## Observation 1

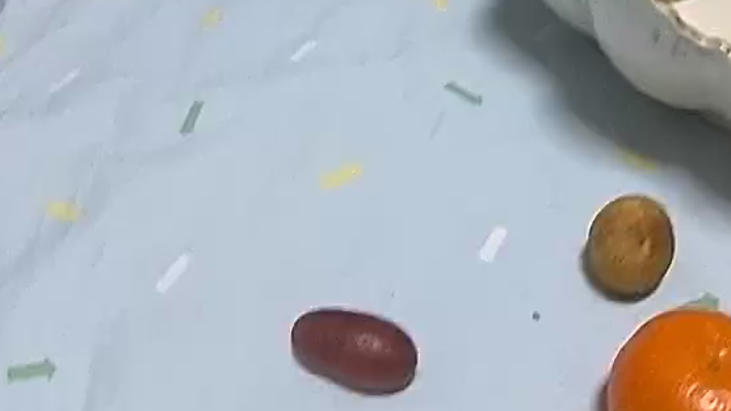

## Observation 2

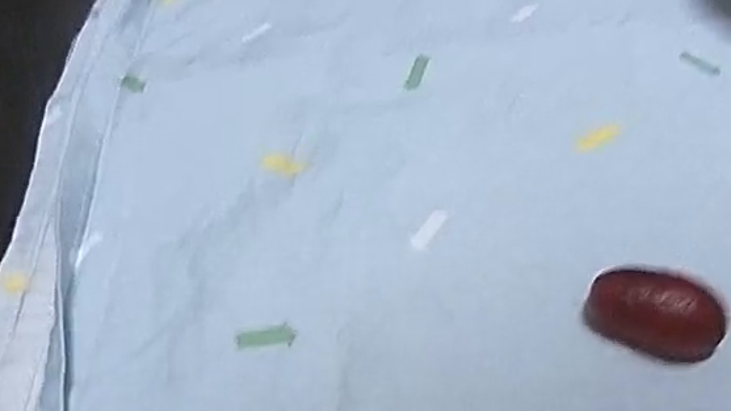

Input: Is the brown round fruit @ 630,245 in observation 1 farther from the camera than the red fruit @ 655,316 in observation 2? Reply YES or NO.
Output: YES
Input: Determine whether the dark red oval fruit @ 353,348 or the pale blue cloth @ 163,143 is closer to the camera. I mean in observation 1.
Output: The dark red oval fruit
